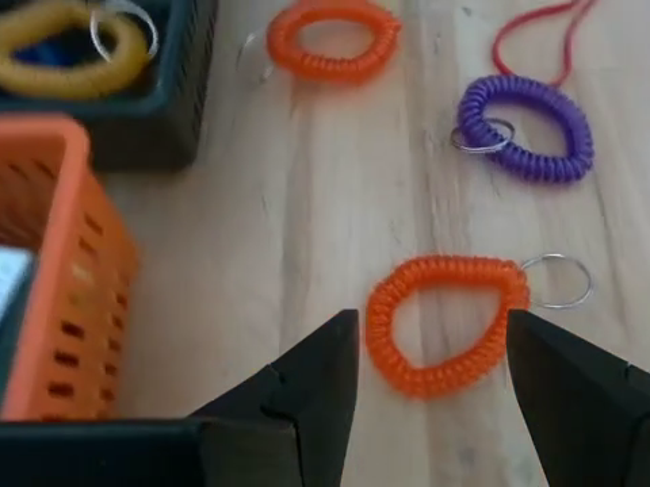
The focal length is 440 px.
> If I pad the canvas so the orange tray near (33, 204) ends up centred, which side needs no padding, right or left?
right
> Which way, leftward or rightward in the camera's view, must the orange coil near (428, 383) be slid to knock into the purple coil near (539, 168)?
rightward
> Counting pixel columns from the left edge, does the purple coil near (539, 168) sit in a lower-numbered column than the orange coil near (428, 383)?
no
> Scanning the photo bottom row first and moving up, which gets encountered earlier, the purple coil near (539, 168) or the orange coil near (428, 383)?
the orange coil
